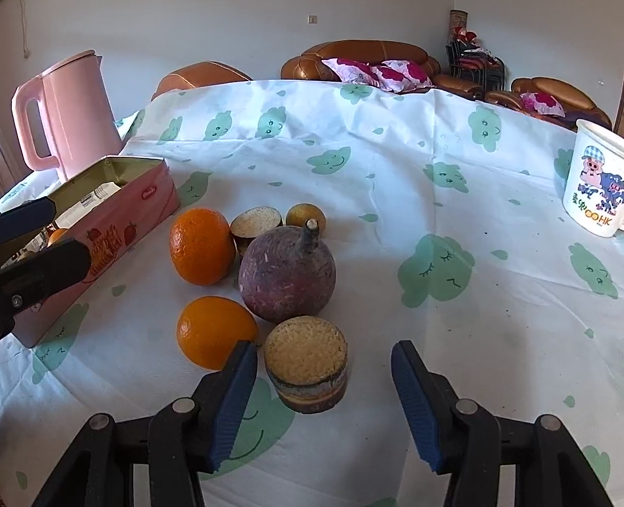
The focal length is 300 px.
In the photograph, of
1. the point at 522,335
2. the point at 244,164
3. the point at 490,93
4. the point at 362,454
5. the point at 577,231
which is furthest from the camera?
the point at 490,93

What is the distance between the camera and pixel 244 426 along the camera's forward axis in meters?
0.115

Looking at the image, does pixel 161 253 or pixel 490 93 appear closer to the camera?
pixel 161 253

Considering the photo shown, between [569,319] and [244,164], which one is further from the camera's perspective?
[244,164]

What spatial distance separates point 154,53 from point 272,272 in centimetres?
252.7

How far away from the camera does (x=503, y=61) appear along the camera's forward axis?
2.833m

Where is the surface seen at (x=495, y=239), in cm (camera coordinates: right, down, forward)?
(13.8, -1.2, 19.8)

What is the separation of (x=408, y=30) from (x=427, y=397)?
408.2 centimetres

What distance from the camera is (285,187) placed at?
27.0cm

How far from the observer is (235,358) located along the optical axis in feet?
0.320

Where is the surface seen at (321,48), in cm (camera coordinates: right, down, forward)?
(6.8, -190.2, 232.8)

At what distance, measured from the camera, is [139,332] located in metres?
0.156

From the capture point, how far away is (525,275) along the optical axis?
0.168 meters

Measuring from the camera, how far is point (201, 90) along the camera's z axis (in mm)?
452

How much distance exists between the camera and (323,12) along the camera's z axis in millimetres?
2250

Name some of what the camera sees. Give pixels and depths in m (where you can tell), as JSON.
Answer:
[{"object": "pink tin", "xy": [122, 224], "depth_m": 0.210}, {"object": "white mug", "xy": [609, 180]}]

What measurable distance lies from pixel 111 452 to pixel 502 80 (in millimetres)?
4541

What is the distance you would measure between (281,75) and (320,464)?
291.7 centimetres
